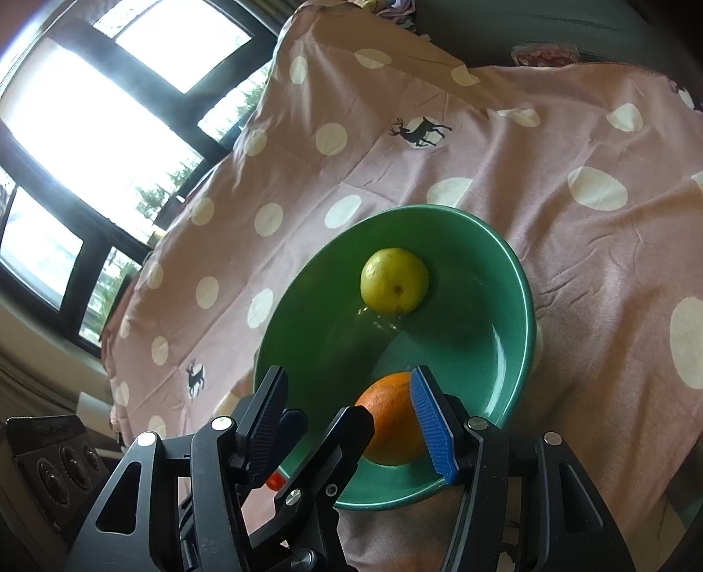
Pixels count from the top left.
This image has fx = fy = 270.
Prompt: Can you see whether the spot at column 251, row 220 or the spot at column 266, row 510 is farther from the camera?
Response: The spot at column 251, row 220

Prompt: Depth estimate for the spot at column 275, row 526, please. Use millimeters. A rough figure will do.
Response: ~58 millimetres

Prompt: Let me know the depth of the spot at column 153, row 211. Use millimeters. A rough figure will do.
Response: ~1010 millimetres

Prompt: Give me the direct distance from the spot at column 547, row 331 to the spot at column 275, row 526. Use millimeters. A rough figure will do.
Response: ~188 millimetres

Prompt: Compared to the spot at column 193, row 96, how much farther from the lens is the spot at column 157, row 189 in millimeters? A rough figure will do.
Response: ~205 millimetres

Prompt: From the camera, how far is the spot at column 547, row 331 in millimeters? A rough figure will do.
Response: ~149 millimetres

